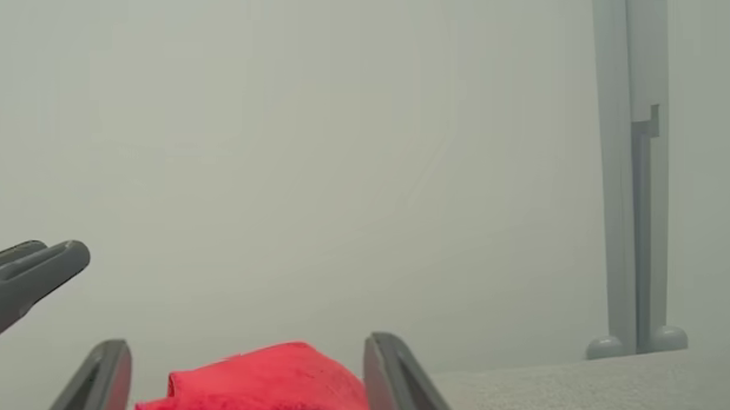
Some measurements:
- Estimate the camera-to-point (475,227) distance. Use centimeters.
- About 73.0 cm
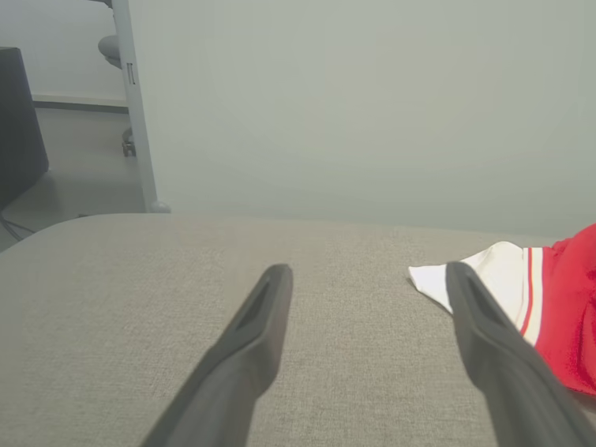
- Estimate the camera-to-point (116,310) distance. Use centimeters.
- About 32.8 cm
